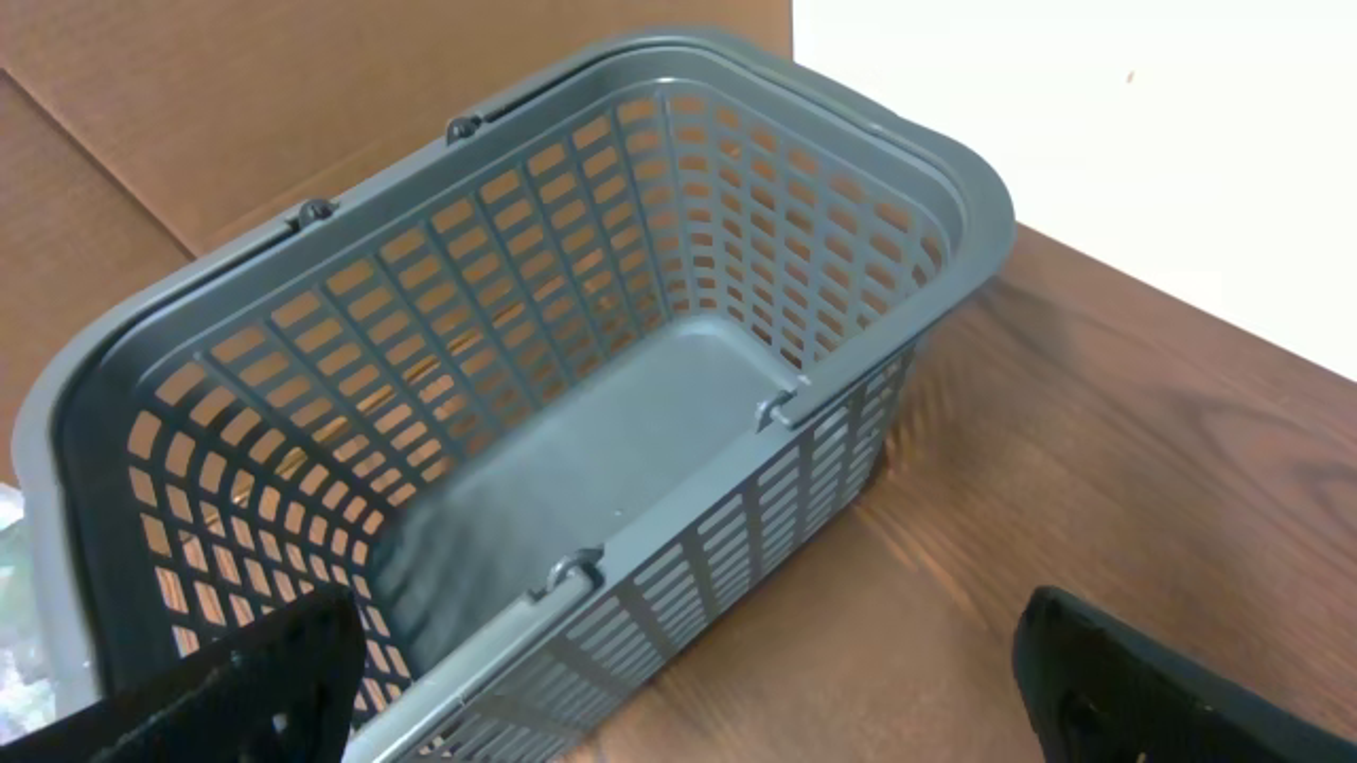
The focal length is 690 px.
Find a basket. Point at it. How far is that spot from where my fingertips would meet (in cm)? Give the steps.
Where the fingertips would meet: at (676, 626), depth ≈ 9.5 cm
Basket: at (931, 157), depth ≈ 33.7 cm
Ahead = object depth - fingertip depth = 33.7 - 9.5 = 24.2 cm
Right of the fingertips ≈ 12.3 cm
Down from the fingertips ≈ -14.4 cm
Distance = √(ahead² + right² + down²) = √(24.2² + 12.3² + (-14.4)²) = 30.7 cm
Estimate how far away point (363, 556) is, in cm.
53.4
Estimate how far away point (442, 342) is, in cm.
46.6
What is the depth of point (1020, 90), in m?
0.59
